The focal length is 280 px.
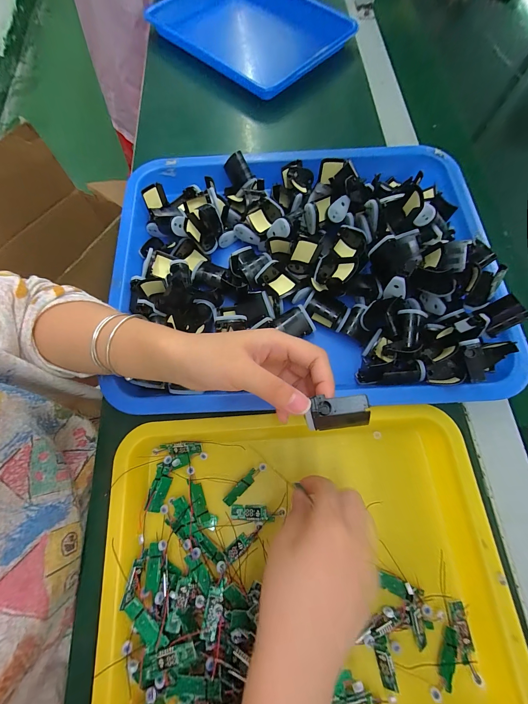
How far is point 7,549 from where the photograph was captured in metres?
0.188

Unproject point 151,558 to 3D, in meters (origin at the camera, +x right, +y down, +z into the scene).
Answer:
(-0.103, 0.190, 0.253)

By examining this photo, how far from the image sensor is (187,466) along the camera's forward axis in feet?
0.927

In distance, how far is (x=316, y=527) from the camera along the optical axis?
18.8 cm

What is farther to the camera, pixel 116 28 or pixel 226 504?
pixel 116 28

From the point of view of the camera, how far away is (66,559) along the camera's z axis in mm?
227

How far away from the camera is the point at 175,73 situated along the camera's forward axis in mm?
515

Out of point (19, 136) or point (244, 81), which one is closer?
point (244, 81)

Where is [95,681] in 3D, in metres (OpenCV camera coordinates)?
(-0.127, 0.249, 0.208)

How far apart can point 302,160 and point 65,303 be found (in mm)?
339

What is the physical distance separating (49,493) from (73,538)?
4.9cm

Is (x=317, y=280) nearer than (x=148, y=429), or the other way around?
(x=148, y=429)

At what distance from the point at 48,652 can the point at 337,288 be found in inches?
17.08

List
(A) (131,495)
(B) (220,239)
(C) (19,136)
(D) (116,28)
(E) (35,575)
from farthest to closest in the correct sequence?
1. (D) (116,28)
2. (C) (19,136)
3. (B) (220,239)
4. (A) (131,495)
5. (E) (35,575)

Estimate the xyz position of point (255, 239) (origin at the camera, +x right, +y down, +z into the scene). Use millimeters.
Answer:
(-10, -143, 348)

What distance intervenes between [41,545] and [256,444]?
192mm

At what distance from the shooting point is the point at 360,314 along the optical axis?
12.46 inches

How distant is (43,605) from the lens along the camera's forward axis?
19.6 cm

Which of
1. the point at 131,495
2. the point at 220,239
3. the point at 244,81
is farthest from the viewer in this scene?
the point at 244,81

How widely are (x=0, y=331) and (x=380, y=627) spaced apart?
0.398 m

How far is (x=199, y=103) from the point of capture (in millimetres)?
501

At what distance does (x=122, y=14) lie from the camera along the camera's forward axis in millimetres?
726

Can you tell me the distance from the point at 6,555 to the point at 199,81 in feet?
2.379
